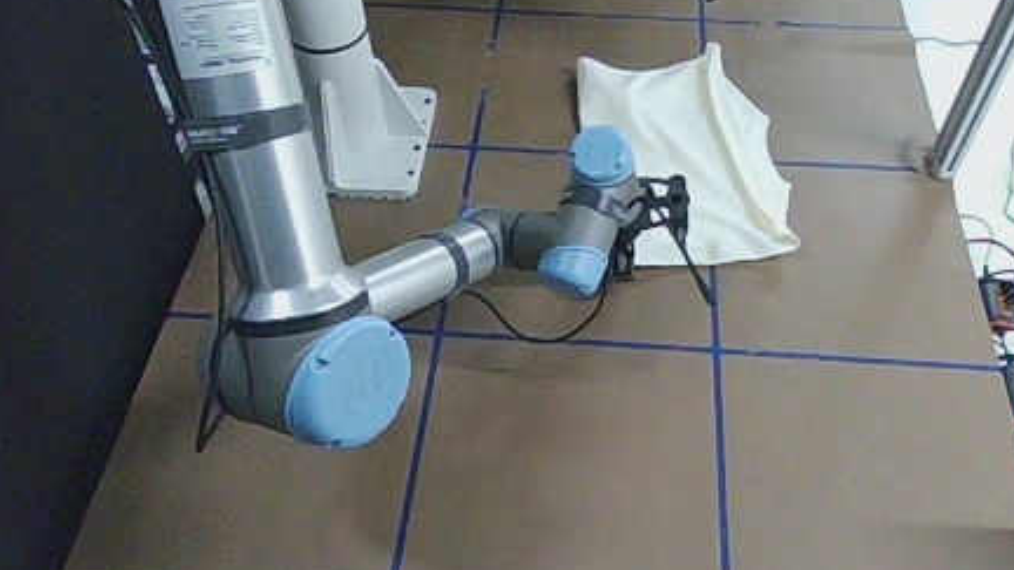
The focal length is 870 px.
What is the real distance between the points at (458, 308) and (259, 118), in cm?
64.8
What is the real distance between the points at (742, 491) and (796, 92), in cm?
83.1
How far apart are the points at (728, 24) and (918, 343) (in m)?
0.792
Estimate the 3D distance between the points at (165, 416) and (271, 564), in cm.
27.4
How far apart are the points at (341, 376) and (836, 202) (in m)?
0.987
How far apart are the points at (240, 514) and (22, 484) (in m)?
0.247
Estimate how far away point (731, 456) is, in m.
1.135
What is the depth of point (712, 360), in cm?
122.4
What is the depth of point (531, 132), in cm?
150.1
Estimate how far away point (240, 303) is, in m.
0.704
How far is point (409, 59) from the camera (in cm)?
162.3
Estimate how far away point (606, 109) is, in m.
1.499
